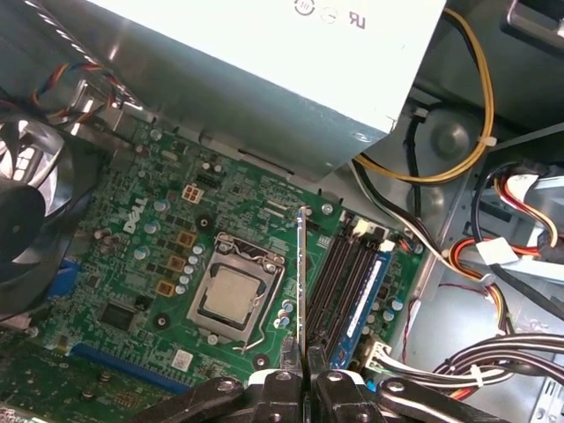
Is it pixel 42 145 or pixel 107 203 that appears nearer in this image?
pixel 42 145

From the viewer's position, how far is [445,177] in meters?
0.210

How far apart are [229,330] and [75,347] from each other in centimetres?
10.4

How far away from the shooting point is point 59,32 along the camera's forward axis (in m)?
0.149

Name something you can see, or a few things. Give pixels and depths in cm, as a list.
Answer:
- motherboard (168, 229): 24.7 cm

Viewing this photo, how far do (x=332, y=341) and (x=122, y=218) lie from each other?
171 mm

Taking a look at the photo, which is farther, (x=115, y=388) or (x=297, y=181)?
(x=297, y=181)

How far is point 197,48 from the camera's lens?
10.8 centimetres

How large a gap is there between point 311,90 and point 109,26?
7.5 cm

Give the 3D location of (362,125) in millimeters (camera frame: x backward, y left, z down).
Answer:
(-113, -27, -29)

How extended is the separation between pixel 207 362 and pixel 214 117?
168 millimetres

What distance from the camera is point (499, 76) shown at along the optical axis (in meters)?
0.210

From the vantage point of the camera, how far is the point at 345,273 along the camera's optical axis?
0.811 feet

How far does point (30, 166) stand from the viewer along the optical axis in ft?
0.595

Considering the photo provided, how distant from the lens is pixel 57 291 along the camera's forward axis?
0.743 feet

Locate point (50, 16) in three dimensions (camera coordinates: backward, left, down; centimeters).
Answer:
(-13.4, 8.9, -7.8)

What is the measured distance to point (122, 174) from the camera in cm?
24.6

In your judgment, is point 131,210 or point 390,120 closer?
point 390,120
